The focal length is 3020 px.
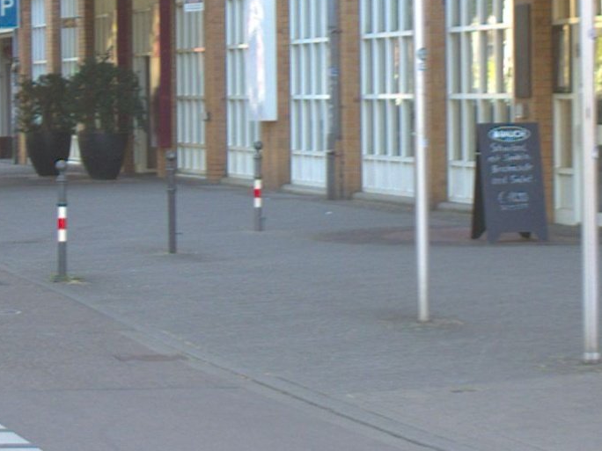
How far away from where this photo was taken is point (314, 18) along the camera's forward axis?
43713 millimetres

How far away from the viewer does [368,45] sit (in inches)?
1584

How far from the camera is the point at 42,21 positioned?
66631 millimetres

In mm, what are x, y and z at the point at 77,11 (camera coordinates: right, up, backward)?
(-4659, 4431, -62806)

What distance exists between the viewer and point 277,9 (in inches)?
1833

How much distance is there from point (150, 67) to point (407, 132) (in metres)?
13.0

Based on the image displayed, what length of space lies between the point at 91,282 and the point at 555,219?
19.5 feet

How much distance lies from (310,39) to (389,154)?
13.7 feet

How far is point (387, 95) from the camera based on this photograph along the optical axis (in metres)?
40.1

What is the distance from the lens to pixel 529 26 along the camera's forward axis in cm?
3443

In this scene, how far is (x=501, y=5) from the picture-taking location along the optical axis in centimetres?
3569

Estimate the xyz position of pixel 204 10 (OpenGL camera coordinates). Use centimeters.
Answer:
(-164, 365, -5148)

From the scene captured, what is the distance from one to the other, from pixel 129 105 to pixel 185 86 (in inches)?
39.8

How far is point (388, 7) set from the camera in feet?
131

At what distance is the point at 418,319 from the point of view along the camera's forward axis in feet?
68.6

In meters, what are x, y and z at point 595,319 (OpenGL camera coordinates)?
(1.93, -0.61, -20.05)
